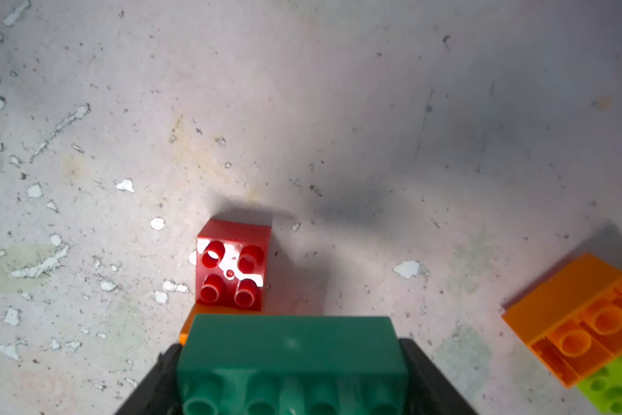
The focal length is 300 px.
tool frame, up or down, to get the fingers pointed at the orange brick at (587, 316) down
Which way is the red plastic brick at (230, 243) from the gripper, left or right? left
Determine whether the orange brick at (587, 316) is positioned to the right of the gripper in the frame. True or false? true
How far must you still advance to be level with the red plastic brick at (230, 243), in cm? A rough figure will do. 4 cm
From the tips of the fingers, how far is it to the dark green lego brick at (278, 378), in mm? 19 mm
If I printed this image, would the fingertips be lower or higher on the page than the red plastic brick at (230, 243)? lower
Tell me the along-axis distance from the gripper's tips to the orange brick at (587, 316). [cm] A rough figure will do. 3 cm
